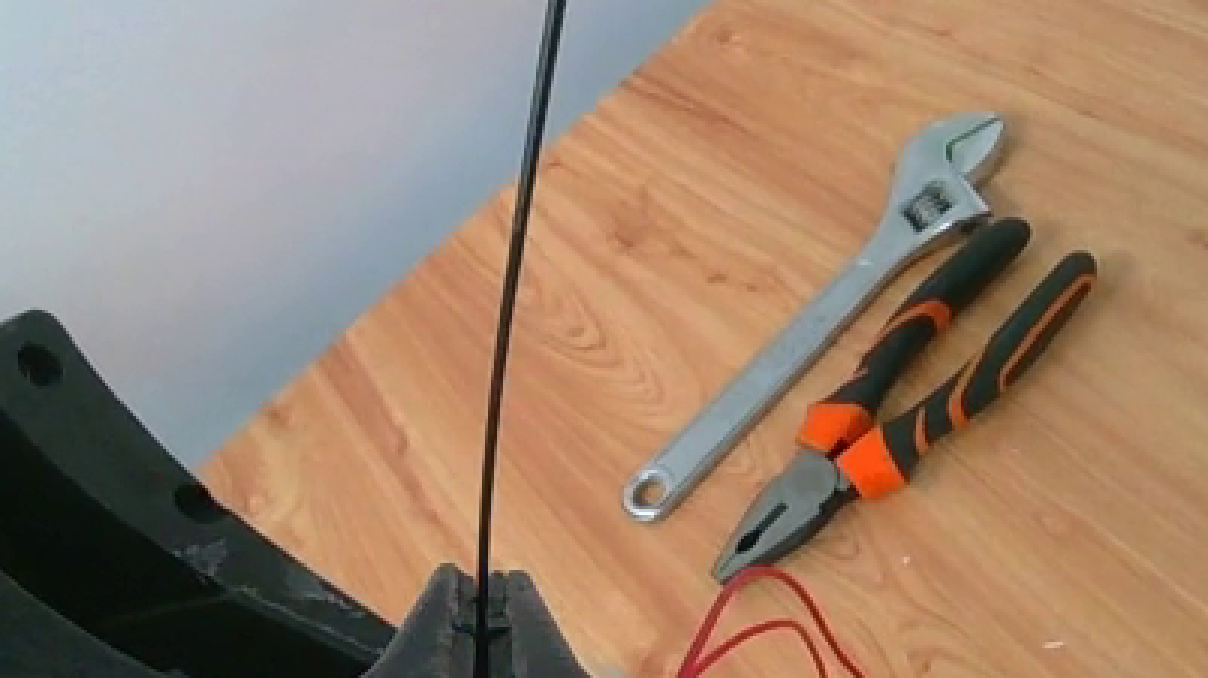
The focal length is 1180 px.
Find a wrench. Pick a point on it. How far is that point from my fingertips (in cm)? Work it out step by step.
Where the fingertips would meet: at (440, 596), depth ≈ 14.9 cm
Wrench: at (953, 155), depth ≈ 53.6 cm
Ahead = object depth - fingertip depth = 53.6 - 14.9 = 38.7 cm
Right of the fingertips ≈ 21.9 cm
Down from the fingertips ≈ -15.1 cm
Straight-line distance = √(ahead² + right² + down²) = √(38.7² + 21.9² + (-15.1)²) = 47.0 cm
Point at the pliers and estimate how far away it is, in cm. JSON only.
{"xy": [851, 462], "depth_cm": 47.6}
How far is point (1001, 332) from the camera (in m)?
0.467
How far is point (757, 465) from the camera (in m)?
0.521
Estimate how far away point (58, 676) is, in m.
0.148
